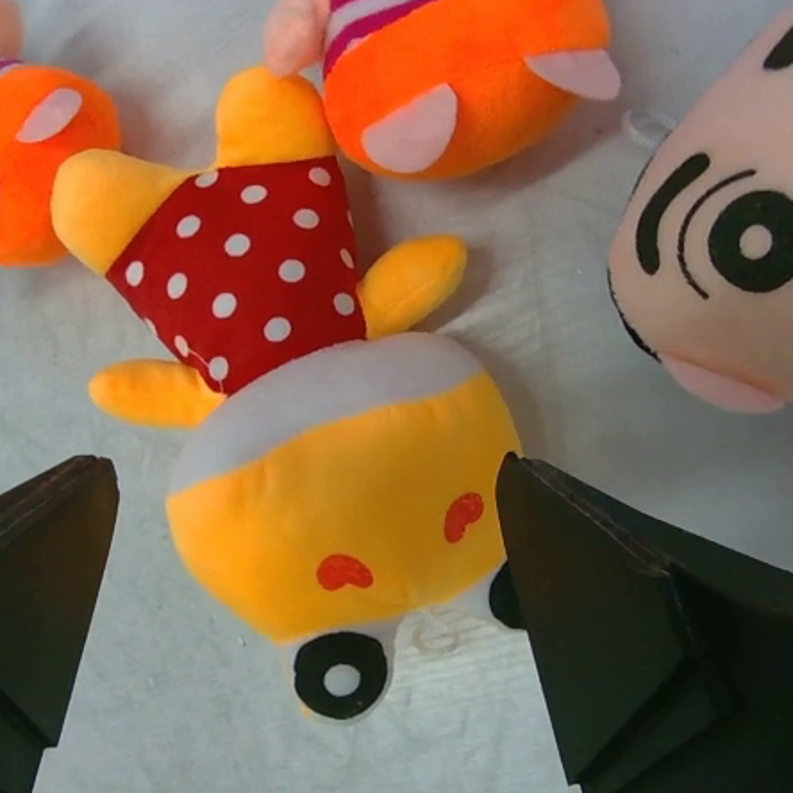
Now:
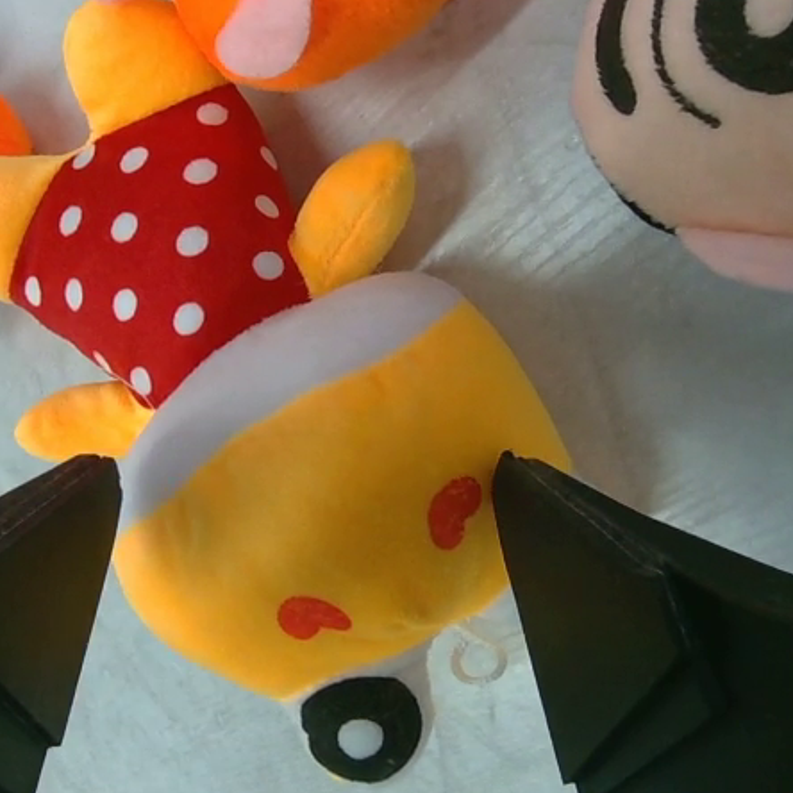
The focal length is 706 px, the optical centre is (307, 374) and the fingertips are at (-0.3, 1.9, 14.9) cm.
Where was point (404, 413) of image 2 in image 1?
[445, 438]
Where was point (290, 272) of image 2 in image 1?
[357, 313]
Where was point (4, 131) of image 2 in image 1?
[110, 127]
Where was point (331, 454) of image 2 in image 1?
[390, 455]
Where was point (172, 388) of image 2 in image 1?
[248, 380]
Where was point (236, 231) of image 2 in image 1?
[325, 271]
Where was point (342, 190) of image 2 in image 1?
[412, 263]
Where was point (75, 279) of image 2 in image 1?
[182, 274]
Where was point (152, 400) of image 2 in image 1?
[226, 386]
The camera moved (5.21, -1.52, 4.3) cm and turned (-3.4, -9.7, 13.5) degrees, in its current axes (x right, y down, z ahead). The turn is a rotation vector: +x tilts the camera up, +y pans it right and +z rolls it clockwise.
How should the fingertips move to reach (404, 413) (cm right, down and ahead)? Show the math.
Same point in image 1: (445, 438)
Lens distortion: small
With the camera's turn undone = (445, 438) rotated by (3.4, 9.7, -13.5) degrees = (580, 348)
Shift in x = 580 − 404 = 176 px
Pixels from centre = 580 − 307 = 273 px
Depth = (focal length × move right − pixels from centre × move ahead) / shift = (706 × 5.21 − 273 × 4.3) / 176 = (3678.26 − 1173.9) / 176 = 2504.36 / 176 = 14.2 cm
Right of the camera = (x − centre x) × depth / focal length = (404 − 307) × 14.2 / 706 = 2.0 cm
Down from the camera = (y − centre y) × depth / focal length = (413 − 374) × 14.2 / 706 = 0.8 cm
Offset = (right, down, depth) − fingertips = (2.0, 0.8, 14.2) − (-0.3, 1.9, 14.9) = (2.3, -1.1, -0.7) cm
Between the fingers? maybe
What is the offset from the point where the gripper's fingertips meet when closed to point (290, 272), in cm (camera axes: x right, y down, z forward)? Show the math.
Same point in image 1: (357, 313)
Lens distortion: small
With the camera's turn undone = (357, 313) rotated by (3.4, 9.7, -13.5) degrees = (458, 244)
Shift in x = 458 − 290 = 168 px
Pixels from centre = 458 − 307 = 151 px
Depth = (focal length × move right − pixels from centre × move ahead) / shift = (706 × 5.21 − 151 × 4.3) / 168 = (3678.26 − 649.3) / 168 = 3028.96 / 168 = 18.0 cm
Right of the camera = (x − centre x) × depth / focal length = (290 − 307) × 18.0 / 706 = -0.4 cm
Down from the camera = (y − centre y) × depth / focal length = (272 − 374) × 18.0 / 706 = -2.6 cm
Offset = (right, down, depth) − fingertips = (-0.4, -2.6, 18.0) − (-0.3, 1.9, 14.9) = (-0.1, -4.5, 3.1) cm
Between the fingers? no
